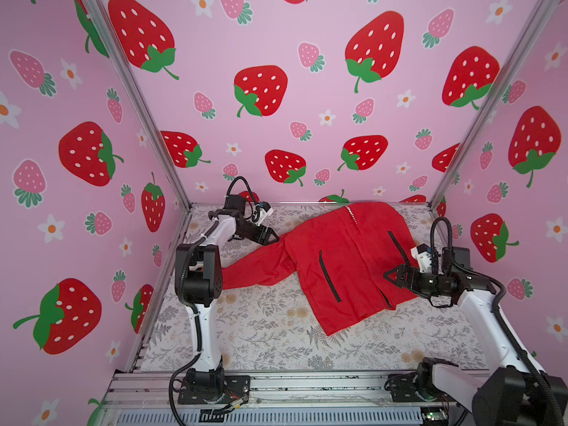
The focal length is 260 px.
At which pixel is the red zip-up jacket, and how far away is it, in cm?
(340, 258), 96.4 cm
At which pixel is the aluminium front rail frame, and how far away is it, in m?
(148, 399), 0.735 m
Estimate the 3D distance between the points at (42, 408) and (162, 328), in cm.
32.8
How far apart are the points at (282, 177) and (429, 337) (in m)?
0.825
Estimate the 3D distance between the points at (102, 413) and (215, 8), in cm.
117.2
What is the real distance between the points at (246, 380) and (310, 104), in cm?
92.1
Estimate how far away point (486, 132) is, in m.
0.948
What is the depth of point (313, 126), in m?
0.984
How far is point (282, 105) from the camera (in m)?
0.917
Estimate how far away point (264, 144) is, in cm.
103.9
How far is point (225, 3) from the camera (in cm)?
70.9
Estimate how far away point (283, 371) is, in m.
0.791
